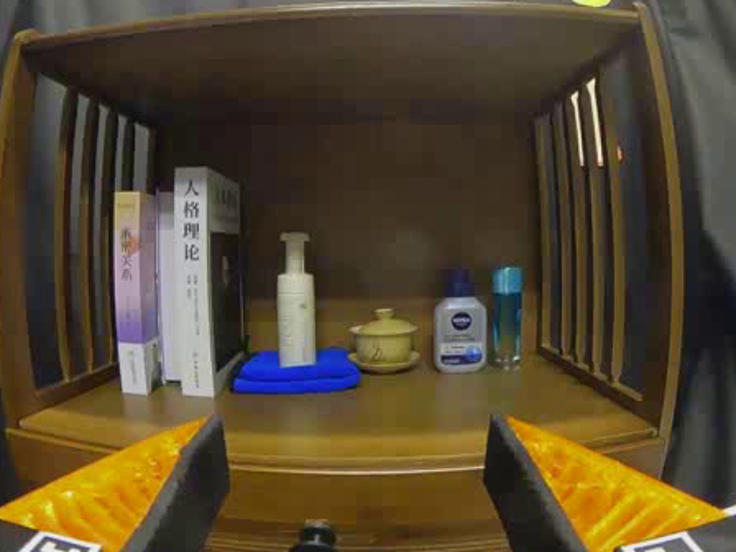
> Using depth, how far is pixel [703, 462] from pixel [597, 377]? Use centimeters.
76.3 cm
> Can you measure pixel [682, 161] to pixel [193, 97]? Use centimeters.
108.0 cm
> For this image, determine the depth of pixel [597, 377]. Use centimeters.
50.1 cm
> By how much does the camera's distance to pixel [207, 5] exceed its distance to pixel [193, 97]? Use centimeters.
54.8 cm
